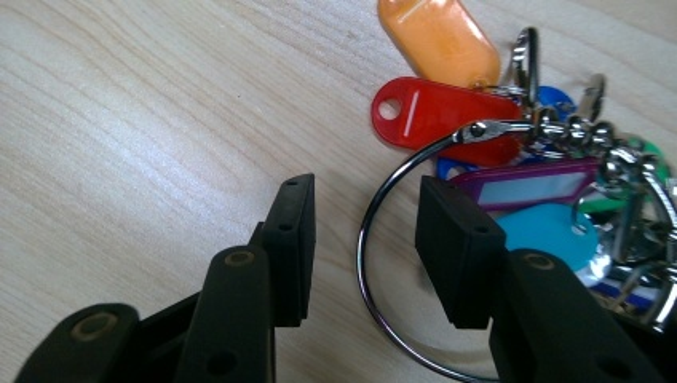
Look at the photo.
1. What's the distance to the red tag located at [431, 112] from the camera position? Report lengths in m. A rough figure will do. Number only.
0.11
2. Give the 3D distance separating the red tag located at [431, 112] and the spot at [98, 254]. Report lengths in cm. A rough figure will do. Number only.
12
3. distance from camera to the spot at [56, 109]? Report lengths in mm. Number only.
114
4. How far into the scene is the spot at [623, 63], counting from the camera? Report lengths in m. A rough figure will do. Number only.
0.11
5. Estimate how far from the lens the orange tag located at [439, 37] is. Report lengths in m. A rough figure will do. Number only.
0.11
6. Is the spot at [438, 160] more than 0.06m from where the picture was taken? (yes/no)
Yes
